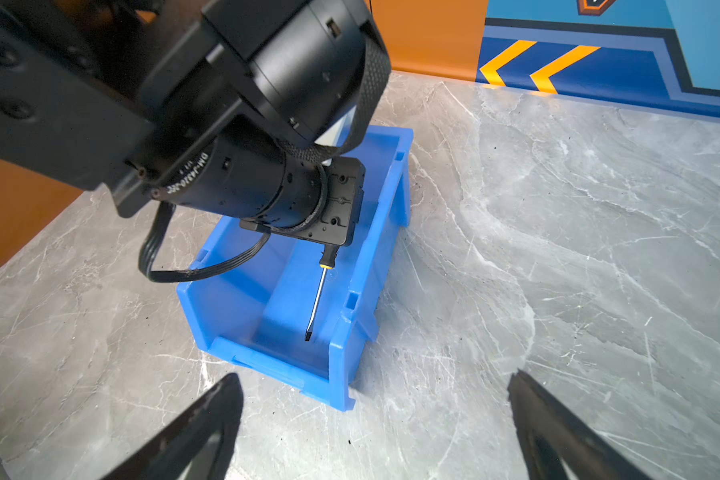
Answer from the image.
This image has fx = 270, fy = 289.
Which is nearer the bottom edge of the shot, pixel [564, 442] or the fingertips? Pixel [564, 442]
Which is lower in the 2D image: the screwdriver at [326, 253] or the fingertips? The fingertips
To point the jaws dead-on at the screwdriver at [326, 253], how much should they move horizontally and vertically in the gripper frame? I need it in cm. Left 4.1cm, down 3.8cm
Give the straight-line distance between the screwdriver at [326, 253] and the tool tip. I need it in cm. Roughly 15.6cm
